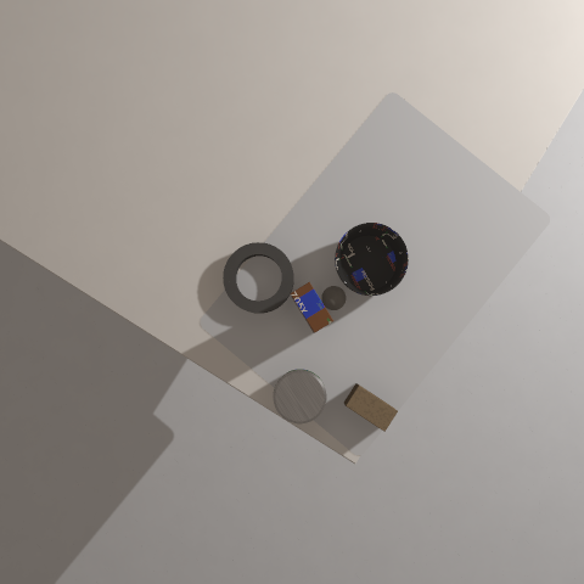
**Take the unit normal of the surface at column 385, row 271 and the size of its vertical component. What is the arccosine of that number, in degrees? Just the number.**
1

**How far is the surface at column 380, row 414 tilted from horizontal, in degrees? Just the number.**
0

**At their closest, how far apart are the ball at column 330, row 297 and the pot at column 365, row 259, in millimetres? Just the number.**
9

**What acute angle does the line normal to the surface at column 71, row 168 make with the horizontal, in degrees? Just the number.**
90

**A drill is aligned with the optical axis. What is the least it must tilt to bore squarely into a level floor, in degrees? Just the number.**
4

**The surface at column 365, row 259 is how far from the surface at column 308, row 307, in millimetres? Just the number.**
169

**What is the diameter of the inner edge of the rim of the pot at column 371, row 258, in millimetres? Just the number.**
113

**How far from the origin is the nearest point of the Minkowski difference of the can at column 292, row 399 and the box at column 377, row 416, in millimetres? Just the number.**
29

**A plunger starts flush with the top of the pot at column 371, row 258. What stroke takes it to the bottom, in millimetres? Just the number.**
54

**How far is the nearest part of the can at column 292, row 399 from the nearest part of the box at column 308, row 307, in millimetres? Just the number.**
60

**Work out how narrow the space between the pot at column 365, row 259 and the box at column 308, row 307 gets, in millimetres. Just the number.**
47

